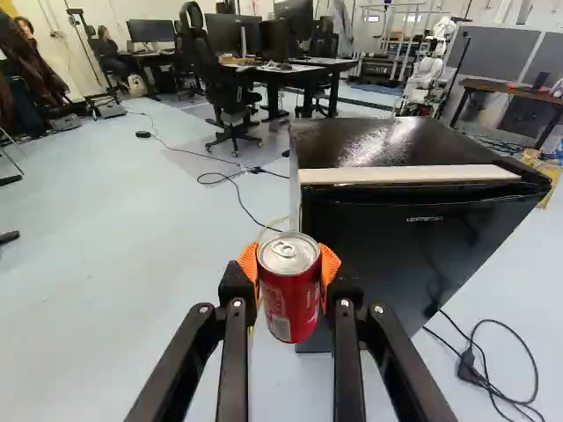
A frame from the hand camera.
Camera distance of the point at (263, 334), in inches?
36.4 inches

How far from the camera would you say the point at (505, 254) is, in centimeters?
127.7 centimeters

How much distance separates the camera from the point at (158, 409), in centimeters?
7.7 centimeters

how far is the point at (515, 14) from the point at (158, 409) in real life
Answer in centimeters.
411.3 centimeters

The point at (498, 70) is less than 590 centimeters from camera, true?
yes

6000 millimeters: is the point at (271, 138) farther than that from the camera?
no

